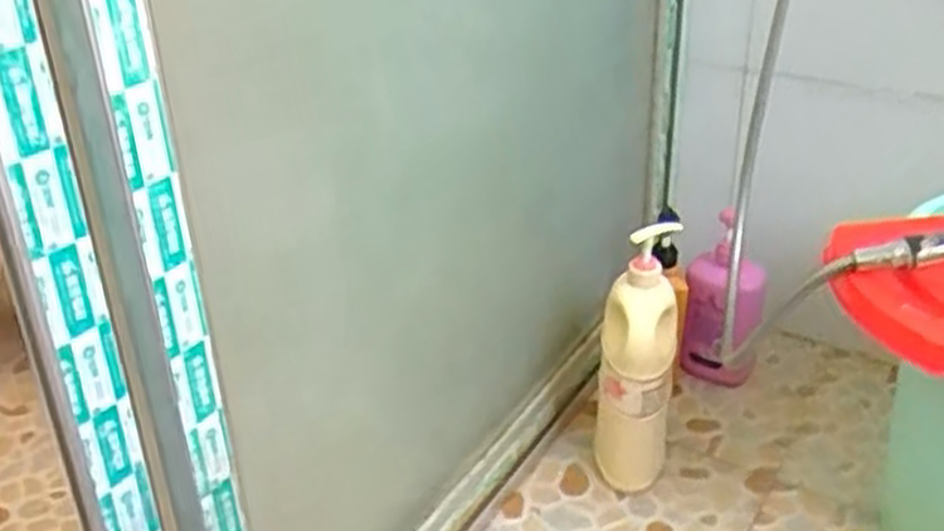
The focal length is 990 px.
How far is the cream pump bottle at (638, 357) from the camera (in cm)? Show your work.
Edge pixels: (646, 225), (629, 492)
Actual size ≈ 30.7 cm
Size in pixels = √((646 - 629)² + (492 - 225)²) = 268 px
Depth = focal length · actual size / size in pixels = 990 · 30.7 / 268 = 113.4 cm
